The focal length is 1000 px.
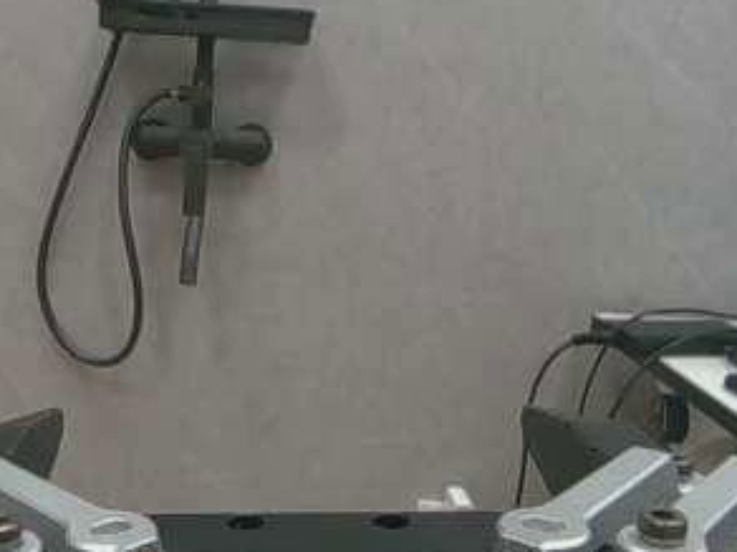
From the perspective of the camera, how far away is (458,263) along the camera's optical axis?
1.445 meters

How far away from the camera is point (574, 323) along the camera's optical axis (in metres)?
1.481

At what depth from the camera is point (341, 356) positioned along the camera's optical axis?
4.761 ft

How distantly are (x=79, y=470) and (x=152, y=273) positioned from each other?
31.2 cm

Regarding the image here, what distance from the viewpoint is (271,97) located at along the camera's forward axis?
4.486 ft

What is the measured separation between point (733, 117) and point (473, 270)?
0.419 metres

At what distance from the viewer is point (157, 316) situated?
55.43 inches

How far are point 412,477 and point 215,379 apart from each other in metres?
0.322

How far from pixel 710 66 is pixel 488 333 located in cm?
48.3

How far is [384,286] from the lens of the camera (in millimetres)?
1439

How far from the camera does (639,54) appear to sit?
1.417 metres

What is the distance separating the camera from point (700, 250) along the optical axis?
4.865ft

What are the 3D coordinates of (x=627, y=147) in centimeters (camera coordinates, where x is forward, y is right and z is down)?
(144.1, 35.7, -18.2)

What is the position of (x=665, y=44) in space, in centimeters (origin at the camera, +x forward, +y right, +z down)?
(141.9, 40.6, -32.3)

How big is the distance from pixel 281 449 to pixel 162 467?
174 millimetres

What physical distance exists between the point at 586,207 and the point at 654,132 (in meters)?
0.141

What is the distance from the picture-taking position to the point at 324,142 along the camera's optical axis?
4.555ft

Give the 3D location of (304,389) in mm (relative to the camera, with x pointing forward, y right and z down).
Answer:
(1454, -95, 162)
